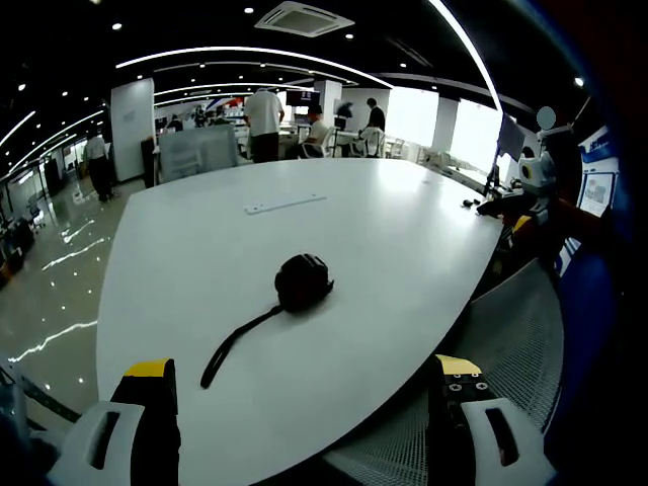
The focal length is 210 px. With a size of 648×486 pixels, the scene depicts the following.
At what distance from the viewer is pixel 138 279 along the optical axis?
35.0 cm

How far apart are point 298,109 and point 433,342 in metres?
4.964

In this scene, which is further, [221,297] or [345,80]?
[345,80]

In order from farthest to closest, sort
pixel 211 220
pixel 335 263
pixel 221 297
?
pixel 211 220 → pixel 335 263 → pixel 221 297

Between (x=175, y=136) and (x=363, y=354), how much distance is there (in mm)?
1311

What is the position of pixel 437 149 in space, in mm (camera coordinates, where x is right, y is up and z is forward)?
(3116, 2623, 4139)

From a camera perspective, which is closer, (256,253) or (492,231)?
(256,253)

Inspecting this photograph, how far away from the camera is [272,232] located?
52.7cm

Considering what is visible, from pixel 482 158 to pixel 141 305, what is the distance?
5561 millimetres

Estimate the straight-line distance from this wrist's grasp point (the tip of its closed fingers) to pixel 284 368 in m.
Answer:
0.178

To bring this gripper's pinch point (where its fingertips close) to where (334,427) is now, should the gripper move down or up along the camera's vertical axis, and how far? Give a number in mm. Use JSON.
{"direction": "down", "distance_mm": 149}

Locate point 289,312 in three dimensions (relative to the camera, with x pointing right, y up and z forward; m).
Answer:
(-0.036, -0.091, 0.339)

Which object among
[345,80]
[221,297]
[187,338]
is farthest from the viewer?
[345,80]

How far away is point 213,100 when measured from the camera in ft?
16.254

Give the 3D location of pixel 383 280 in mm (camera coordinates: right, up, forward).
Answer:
(144, -50, 413)

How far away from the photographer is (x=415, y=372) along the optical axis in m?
0.257

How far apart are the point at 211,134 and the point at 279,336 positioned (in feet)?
3.971

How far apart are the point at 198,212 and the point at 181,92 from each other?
733.4cm

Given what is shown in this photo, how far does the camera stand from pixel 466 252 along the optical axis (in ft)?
1.749

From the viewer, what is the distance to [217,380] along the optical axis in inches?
9.19

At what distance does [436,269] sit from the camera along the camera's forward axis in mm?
454

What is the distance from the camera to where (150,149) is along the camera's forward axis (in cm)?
350.2

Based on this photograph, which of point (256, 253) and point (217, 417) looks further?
point (256, 253)

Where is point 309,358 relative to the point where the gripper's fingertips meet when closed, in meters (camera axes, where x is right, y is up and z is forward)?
(-0.006, -0.085, 0.160)

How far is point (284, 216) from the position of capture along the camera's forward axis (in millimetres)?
599

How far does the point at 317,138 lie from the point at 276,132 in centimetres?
89.3

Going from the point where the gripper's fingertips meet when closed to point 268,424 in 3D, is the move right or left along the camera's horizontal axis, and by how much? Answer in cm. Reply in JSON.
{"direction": "left", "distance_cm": 5.4}
